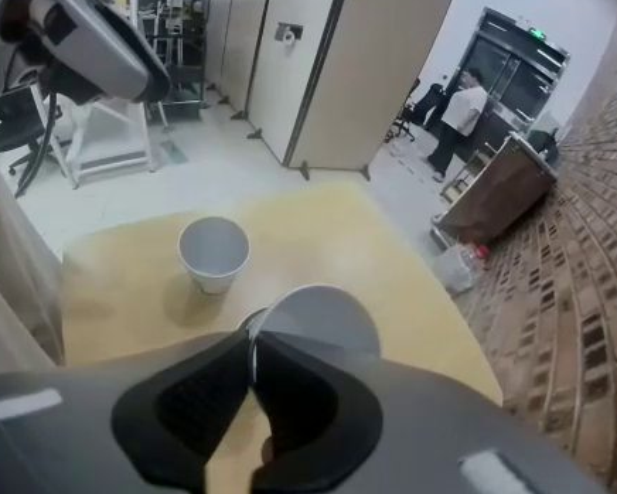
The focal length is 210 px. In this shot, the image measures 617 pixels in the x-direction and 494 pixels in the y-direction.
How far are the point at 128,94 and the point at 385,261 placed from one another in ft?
1.394

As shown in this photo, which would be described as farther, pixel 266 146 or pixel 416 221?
pixel 416 221

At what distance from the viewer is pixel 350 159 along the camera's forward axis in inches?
74.63

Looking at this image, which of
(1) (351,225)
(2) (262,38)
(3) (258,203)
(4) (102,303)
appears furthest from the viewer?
(2) (262,38)

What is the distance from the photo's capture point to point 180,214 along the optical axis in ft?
0.965

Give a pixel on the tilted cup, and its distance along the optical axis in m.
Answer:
(320, 314), 0.126 m

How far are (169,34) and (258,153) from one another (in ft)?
4.461

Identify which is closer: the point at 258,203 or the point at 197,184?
the point at 258,203

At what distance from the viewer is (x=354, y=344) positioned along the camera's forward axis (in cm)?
12.7

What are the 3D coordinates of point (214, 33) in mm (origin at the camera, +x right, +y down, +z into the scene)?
(-1088, -2900, 1864)

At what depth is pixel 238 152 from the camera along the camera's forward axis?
1.614 metres

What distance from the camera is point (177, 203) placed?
1136 millimetres

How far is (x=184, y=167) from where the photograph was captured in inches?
51.68

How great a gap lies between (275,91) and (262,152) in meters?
0.525

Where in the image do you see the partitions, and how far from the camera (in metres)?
[354, 43], 1.002 metres

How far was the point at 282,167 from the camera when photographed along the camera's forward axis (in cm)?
168.3

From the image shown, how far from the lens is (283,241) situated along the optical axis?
0.342 metres

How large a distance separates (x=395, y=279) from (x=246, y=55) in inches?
92.25

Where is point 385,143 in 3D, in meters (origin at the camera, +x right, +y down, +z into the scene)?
(1.152, -1.427, 2.874)

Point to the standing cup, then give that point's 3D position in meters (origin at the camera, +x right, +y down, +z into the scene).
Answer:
(215, 251), at (-0.109, 0.006, 0.237)
